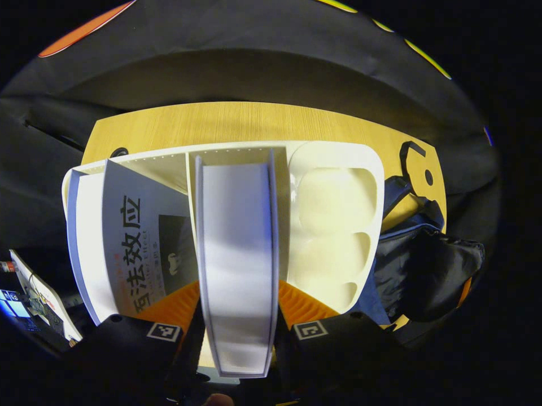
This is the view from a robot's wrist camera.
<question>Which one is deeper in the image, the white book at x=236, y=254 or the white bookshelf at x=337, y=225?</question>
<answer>The white bookshelf is farther.</answer>
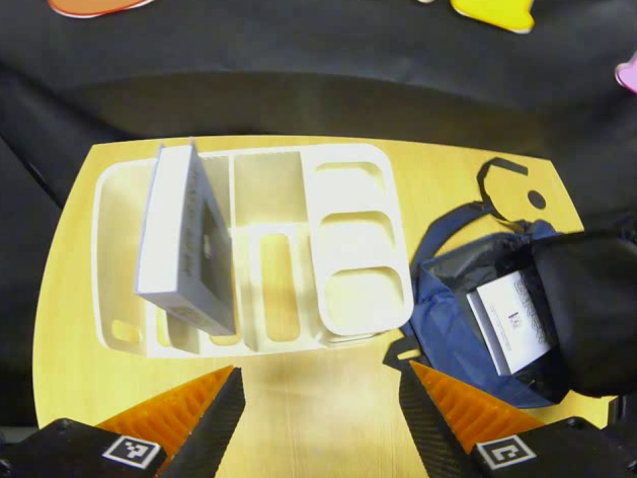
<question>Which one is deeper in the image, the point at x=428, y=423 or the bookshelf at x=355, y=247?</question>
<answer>The bookshelf at x=355, y=247 is farther.</answer>
